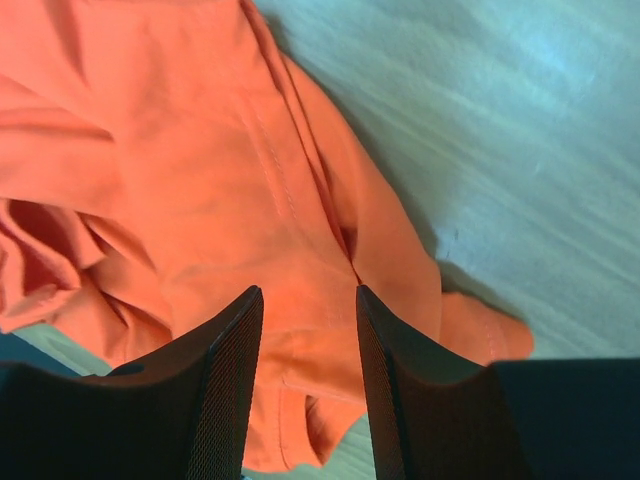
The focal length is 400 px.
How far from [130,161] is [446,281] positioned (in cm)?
15.4

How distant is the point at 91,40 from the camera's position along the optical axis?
0.16m

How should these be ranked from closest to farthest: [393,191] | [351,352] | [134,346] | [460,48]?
[460,48] → [393,191] → [351,352] → [134,346]

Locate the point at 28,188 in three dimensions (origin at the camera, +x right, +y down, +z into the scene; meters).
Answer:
(-0.142, -0.026, 0.190)

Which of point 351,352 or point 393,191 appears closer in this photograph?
point 393,191

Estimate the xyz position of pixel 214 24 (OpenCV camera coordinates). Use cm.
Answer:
(-4.1, -8.3, 14.9)

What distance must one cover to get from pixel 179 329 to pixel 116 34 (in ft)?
0.46

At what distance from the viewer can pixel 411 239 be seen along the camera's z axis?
17.9 centimetres

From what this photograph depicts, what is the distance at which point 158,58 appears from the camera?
6.05 inches

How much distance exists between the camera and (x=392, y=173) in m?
0.18

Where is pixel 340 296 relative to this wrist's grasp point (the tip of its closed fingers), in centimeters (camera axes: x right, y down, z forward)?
(1.4, 0.7, 4.3)

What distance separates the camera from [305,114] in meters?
0.17

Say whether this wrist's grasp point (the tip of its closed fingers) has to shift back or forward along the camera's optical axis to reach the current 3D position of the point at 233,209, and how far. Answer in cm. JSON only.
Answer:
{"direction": "forward", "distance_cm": 2.4}

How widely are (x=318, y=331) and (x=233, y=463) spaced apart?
11.1 centimetres

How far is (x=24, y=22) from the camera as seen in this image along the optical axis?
164mm

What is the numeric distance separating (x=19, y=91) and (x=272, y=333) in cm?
17.1

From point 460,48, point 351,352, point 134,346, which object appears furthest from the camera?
point 134,346

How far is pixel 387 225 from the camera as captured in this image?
174mm

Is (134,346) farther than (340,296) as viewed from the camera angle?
Yes

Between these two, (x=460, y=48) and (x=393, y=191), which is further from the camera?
(x=393, y=191)

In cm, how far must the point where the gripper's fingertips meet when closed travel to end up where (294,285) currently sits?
4.3

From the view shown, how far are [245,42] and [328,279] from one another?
106mm

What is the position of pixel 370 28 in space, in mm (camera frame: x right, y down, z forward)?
(19, -85, 155)

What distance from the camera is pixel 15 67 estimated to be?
17.5cm

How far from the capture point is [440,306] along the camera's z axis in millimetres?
190

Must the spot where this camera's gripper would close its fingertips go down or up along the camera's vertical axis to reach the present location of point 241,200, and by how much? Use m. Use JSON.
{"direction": "up", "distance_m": 0.038}
